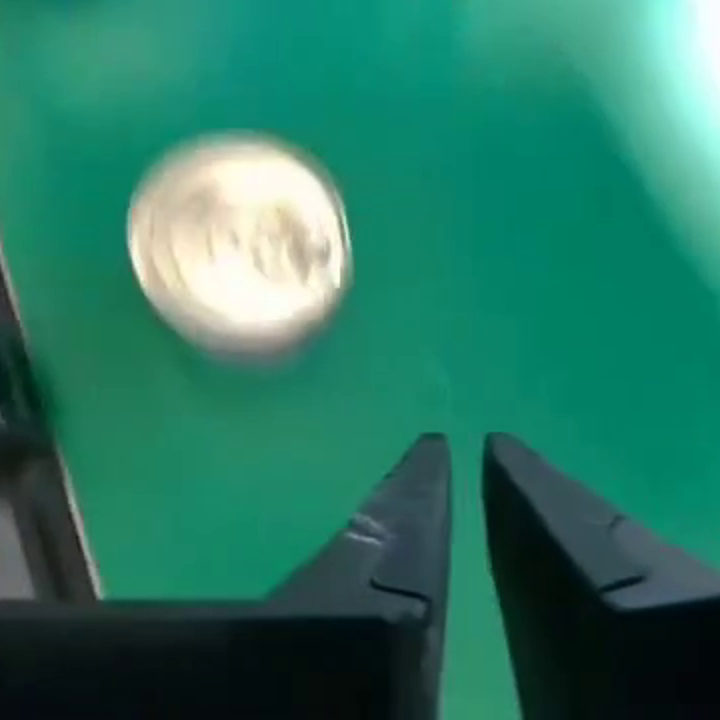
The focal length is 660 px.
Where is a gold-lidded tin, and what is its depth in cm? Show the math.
Location: (235, 221)
Endpoints: (129, 246), (349, 246)
Apparent span = 349 - 129 = 220 px
Actual span ≈ 9.4 cm
Distance from the camera = focal length * actual span / apparent span = 660 * 9.4 / 220 = 28.2 cm
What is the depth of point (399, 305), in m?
0.32
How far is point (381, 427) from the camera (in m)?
0.30
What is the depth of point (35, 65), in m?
0.33
